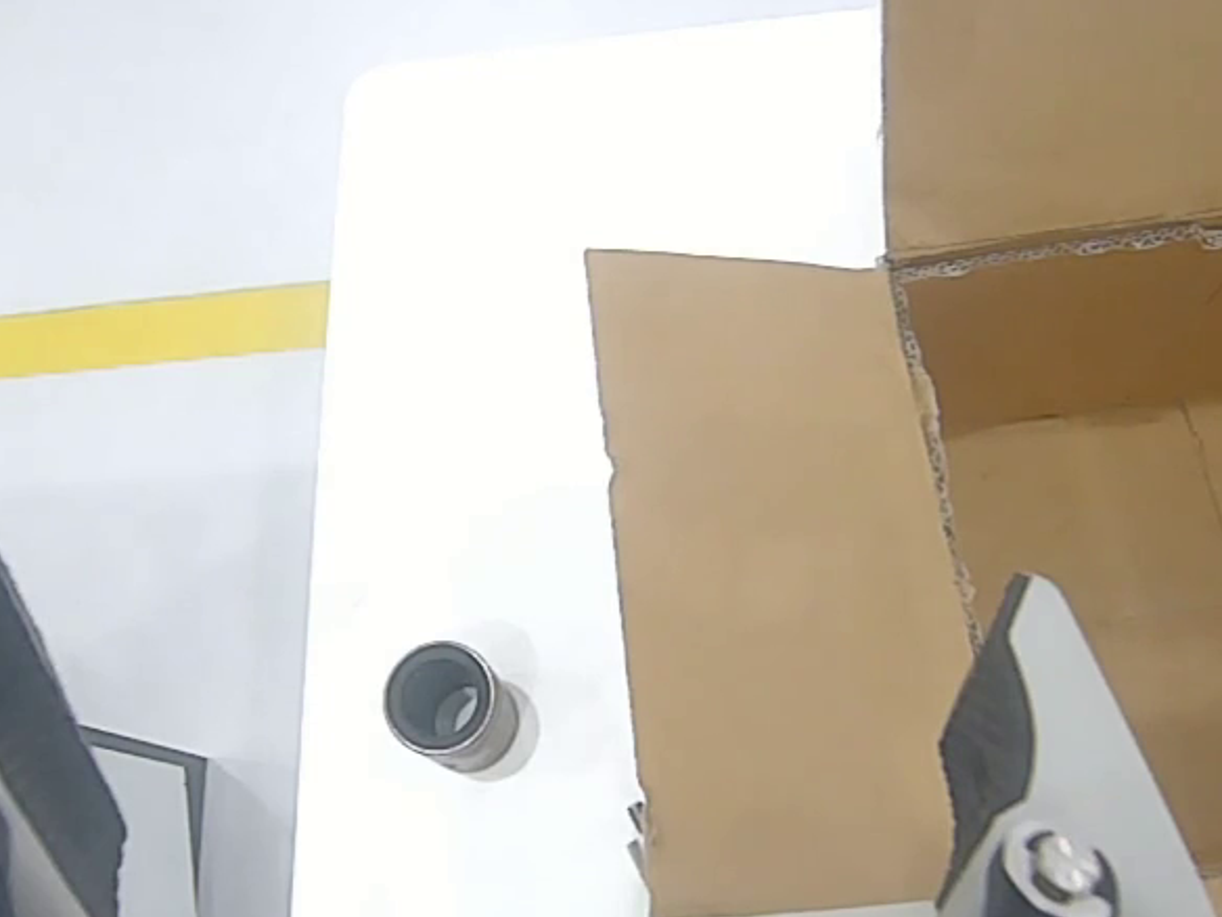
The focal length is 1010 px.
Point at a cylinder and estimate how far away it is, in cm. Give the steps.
Position in the image: (453, 708)
Edge pixels: (415, 750), (492, 668)
Apparent span = √((492 - 415)² + (750 - 668)²) = 112 px
Physical span ≈ 4.9 cm
Distance from the camera = focal length · physical span / apparent span = 1010 · 4.9 / 112 = 44.2 cm
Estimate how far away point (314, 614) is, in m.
0.540
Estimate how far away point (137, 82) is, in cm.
149.5
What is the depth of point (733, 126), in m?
0.608
